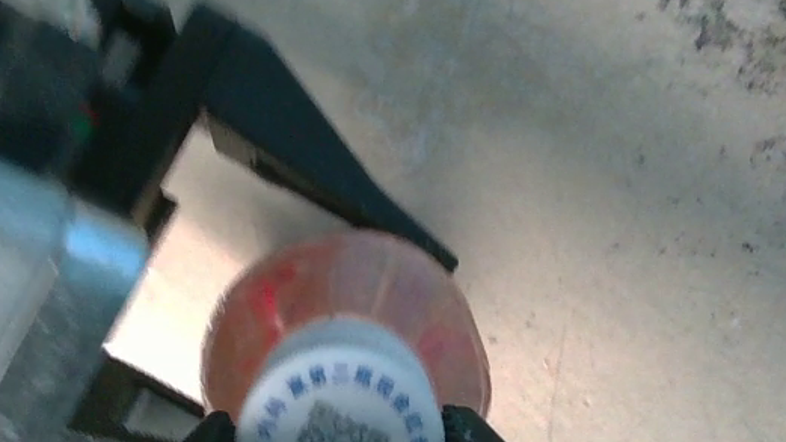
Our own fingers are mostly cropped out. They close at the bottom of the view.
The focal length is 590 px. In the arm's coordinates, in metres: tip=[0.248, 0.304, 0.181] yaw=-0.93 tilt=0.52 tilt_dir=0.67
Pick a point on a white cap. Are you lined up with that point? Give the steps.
White cap: pixel (340, 423)
Going straight down, the gripper lands at: (341, 440)
Gap right in the picture ≈ 0.001 m
Gap up in the picture ≈ 0.006 m
Picture right, in the arm's axes = (cos(yaw), sin(yaw)) = (cos(-0.93), sin(-0.93)) = (0.598, -0.802)
Picture up, in the arm's axes = (-sin(yaw), cos(yaw)) = (0.802, 0.598)
Move = gap right × picture right + gap up × picture up = 0.001 × (0.598, -0.802) + 0.006 × (0.802, 0.598) = (0.005, 0.003) m
New position = tip + move = (0.248, 0.304) + (0.005, 0.003) = (0.253, 0.307) m
Distance to move = √(0.005² + 0.003²) = 0.006 m
Lined up (within 0.02 m)? 0.006 < 0.02, so yes
